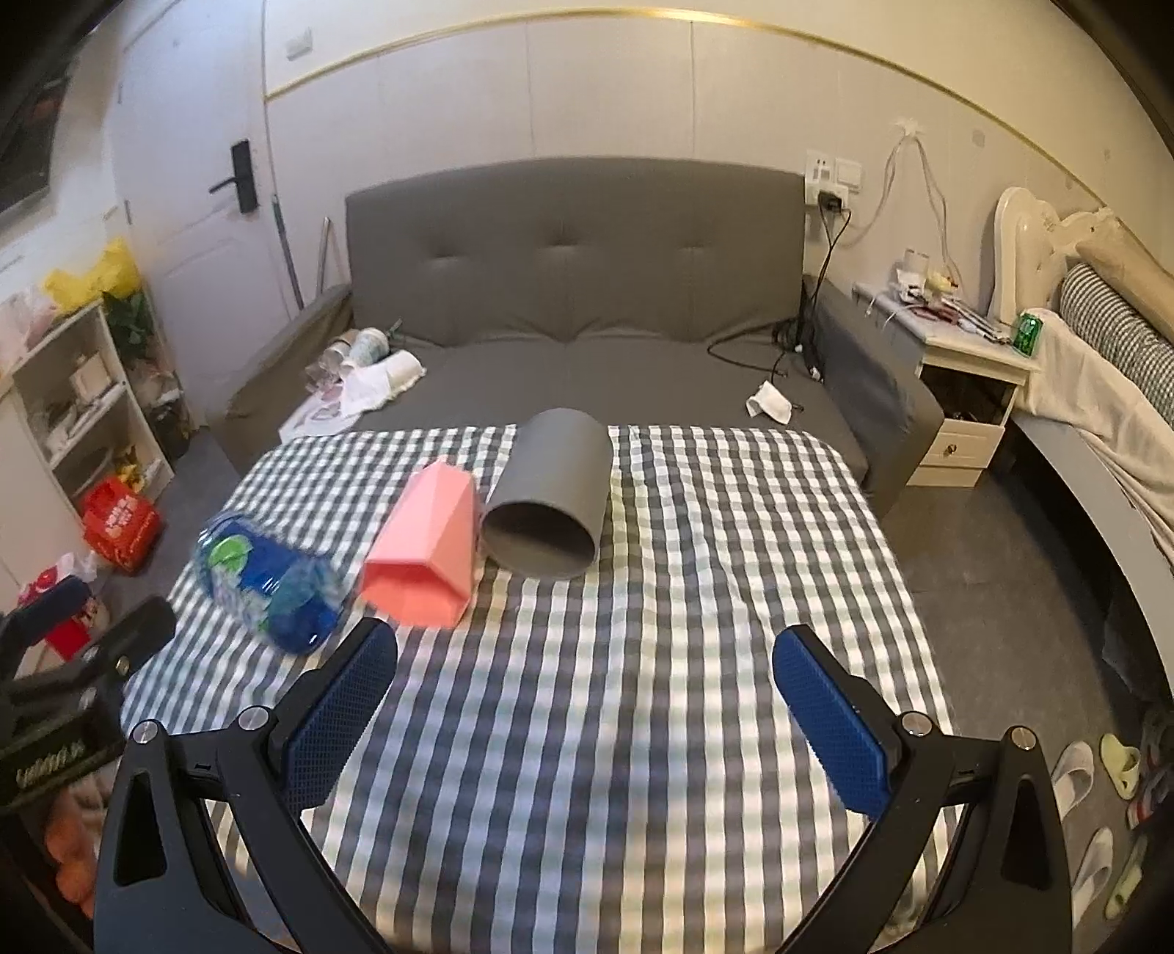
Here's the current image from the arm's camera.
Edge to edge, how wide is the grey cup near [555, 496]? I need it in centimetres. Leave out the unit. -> 6.5
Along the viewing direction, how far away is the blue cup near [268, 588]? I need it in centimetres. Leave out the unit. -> 20.1
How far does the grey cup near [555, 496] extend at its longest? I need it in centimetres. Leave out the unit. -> 11.5
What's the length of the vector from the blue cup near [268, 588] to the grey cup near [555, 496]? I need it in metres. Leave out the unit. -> 0.171
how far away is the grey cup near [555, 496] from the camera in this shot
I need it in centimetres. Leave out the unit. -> 24.2
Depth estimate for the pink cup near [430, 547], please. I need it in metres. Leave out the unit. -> 0.228
